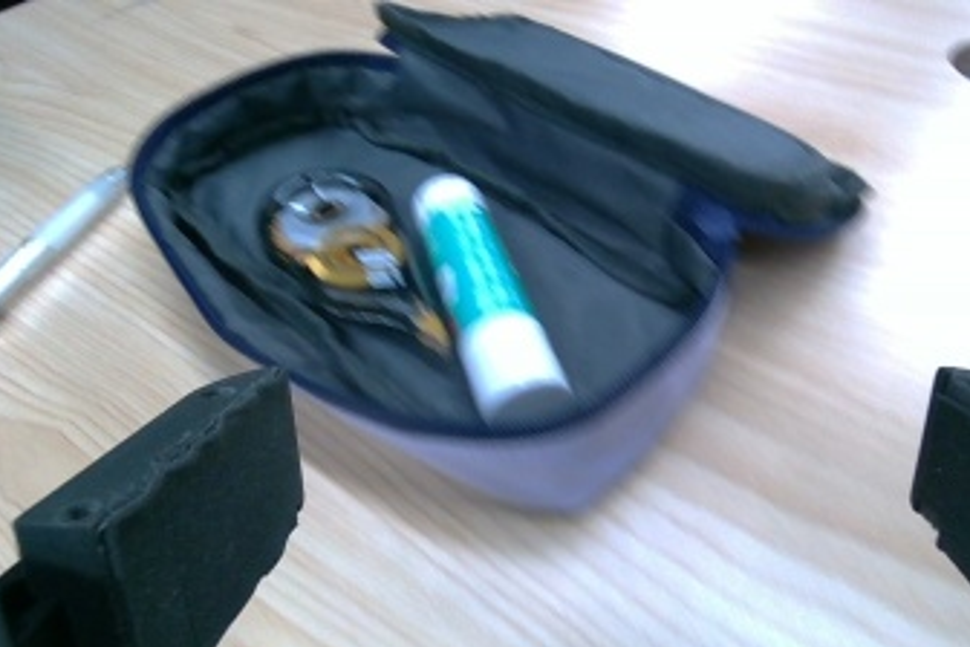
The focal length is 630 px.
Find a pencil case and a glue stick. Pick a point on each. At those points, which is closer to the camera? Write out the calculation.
Pencil case: at (627, 174), depth ≈ 21.0 cm
Glue stick: at (515, 371), depth ≈ 16.6 cm
Comparison: 16.6 < 21.0
Closer to the camera: glue stick
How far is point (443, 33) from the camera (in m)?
0.25
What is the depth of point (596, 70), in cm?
25.2
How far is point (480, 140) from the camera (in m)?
0.25
